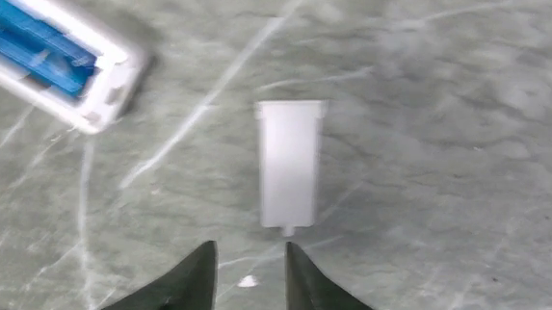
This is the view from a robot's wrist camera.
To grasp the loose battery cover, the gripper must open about 2.7 centimetres.
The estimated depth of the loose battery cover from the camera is 17.0 centimetres.
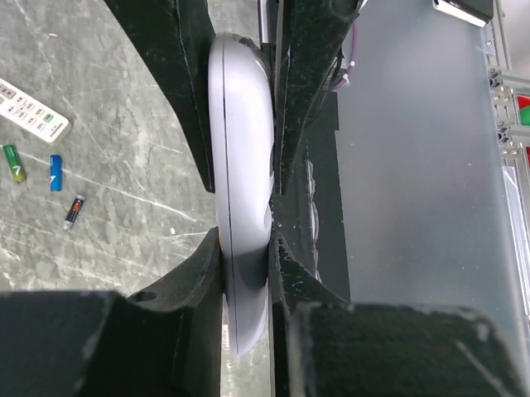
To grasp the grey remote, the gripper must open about 1.9 centimetres.
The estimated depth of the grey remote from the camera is 9.8 centimetres.
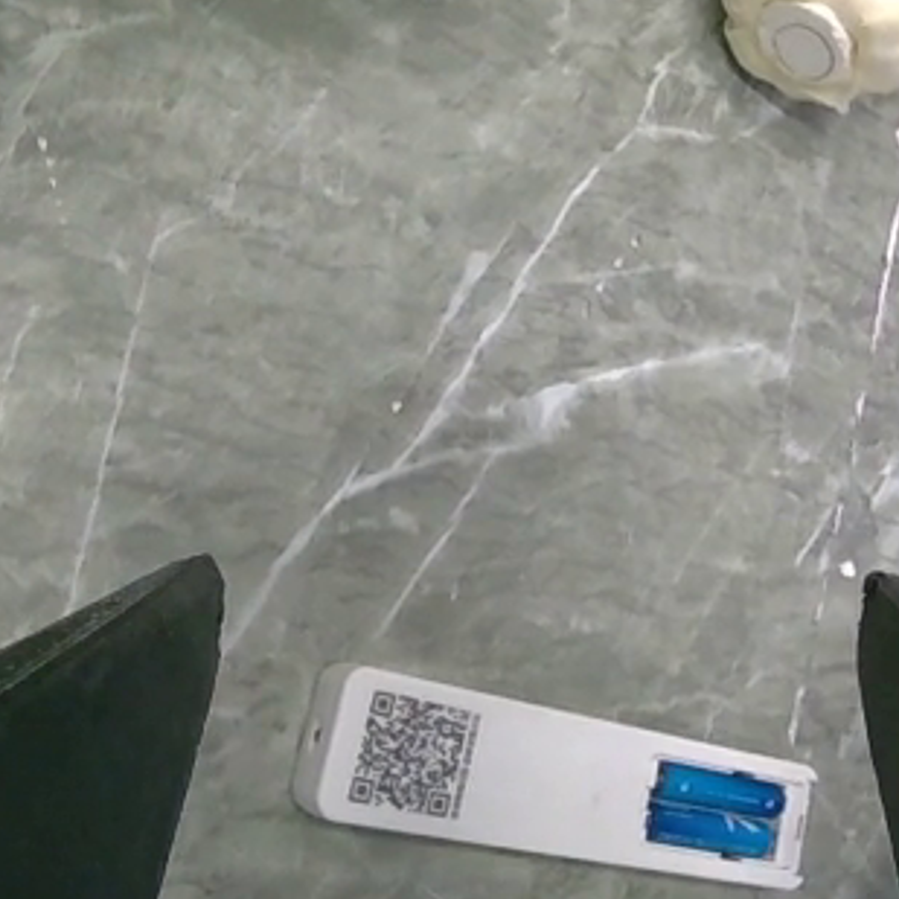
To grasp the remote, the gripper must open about 3.4 centimetres.
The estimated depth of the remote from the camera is 28.5 centimetres.
